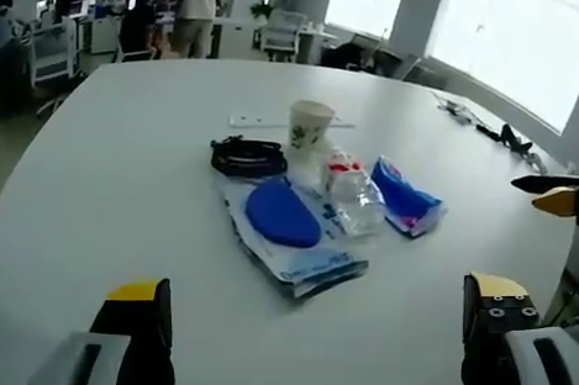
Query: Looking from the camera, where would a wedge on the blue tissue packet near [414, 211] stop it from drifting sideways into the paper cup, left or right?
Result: Left.
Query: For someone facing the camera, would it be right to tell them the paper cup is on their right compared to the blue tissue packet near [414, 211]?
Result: Yes.
